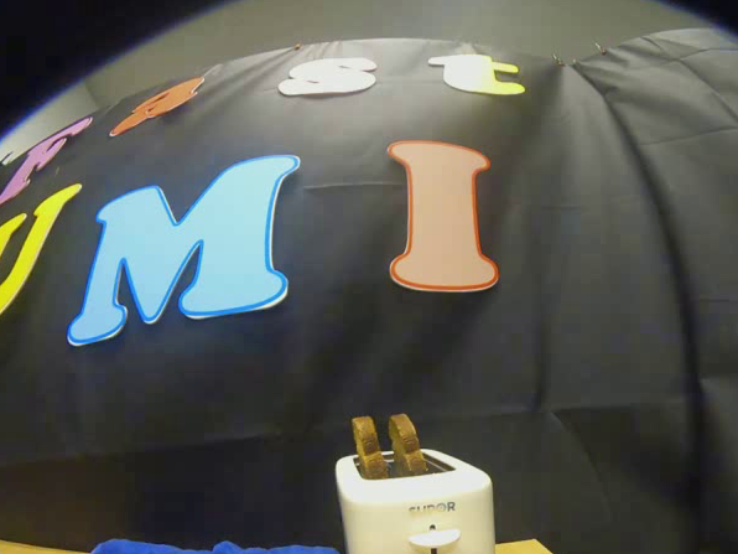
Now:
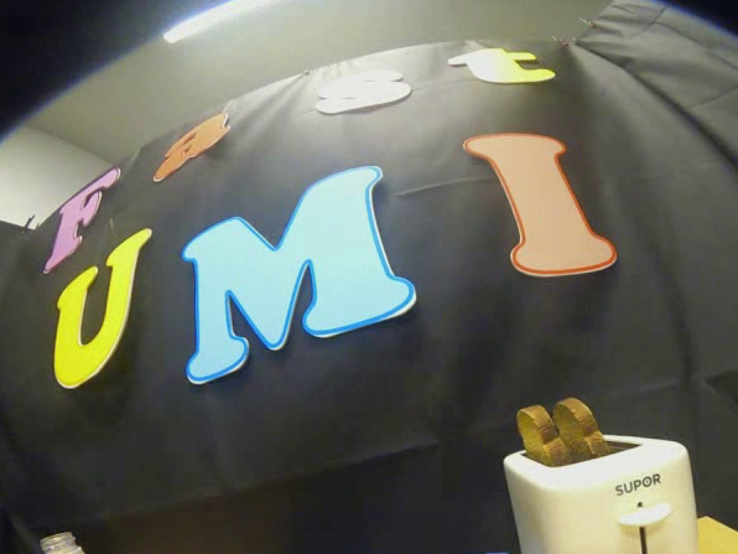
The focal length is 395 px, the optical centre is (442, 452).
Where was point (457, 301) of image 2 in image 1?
[328, 302]
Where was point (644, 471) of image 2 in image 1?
[443, 497]
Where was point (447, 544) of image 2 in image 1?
[276, 533]
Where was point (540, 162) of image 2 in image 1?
[456, 176]
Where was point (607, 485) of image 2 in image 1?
[404, 505]
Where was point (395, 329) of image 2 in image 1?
[262, 320]
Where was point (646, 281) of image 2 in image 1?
[521, 309]
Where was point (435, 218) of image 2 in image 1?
[332, 217]
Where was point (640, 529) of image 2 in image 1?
[432, 550]
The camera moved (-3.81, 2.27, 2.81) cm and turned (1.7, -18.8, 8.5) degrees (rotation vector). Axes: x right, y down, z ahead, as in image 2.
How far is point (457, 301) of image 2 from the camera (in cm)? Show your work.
Match in image 1: (328, 302)
Lens distortion: too large to triangulate
Depth by eye ≈ 45.2 cm
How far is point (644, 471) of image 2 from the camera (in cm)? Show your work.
Match in image 1: (443, 497)
Lens distortion: too large to triangulate
Depth by eye ≈ 23.8 cm
